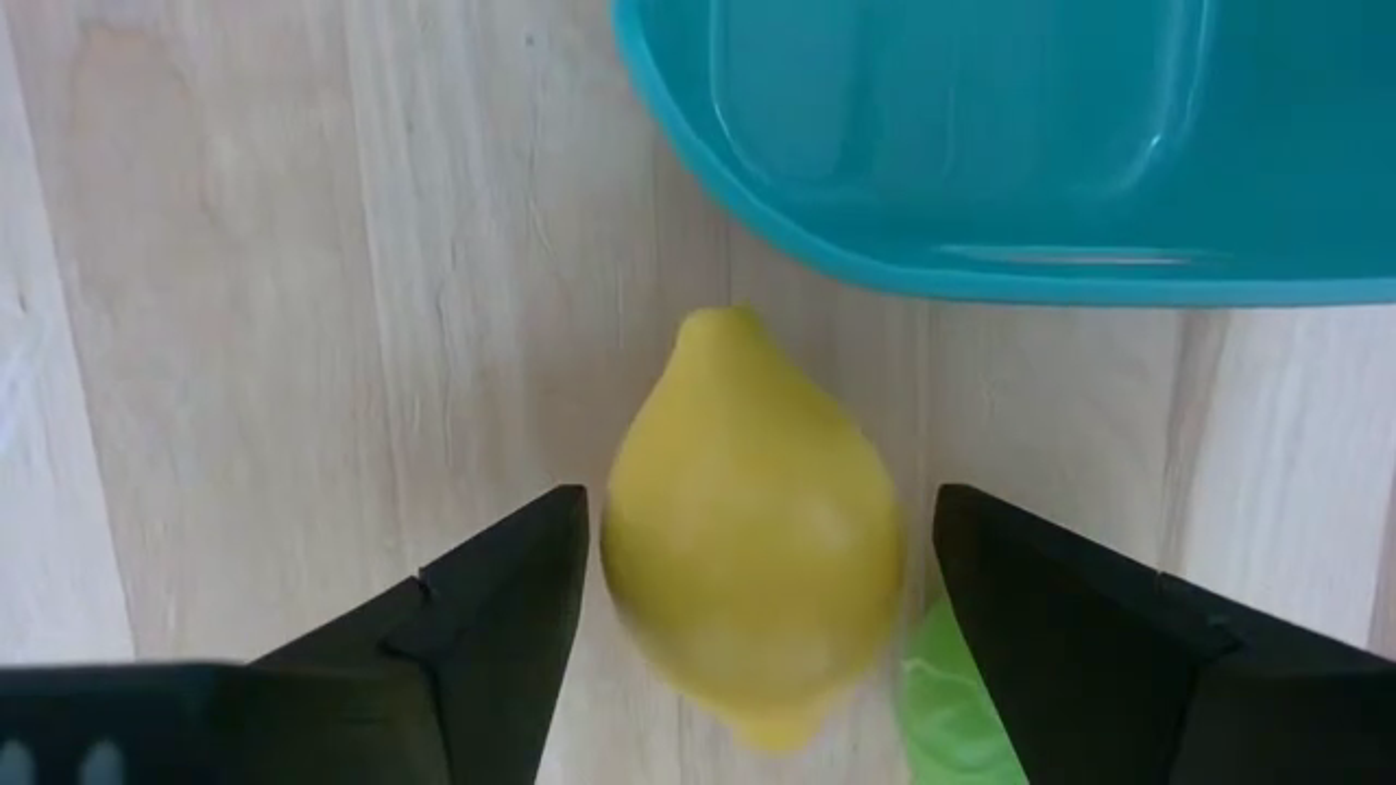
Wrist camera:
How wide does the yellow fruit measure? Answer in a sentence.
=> The real width of the yellow fruit is roughly 52 millimeters.
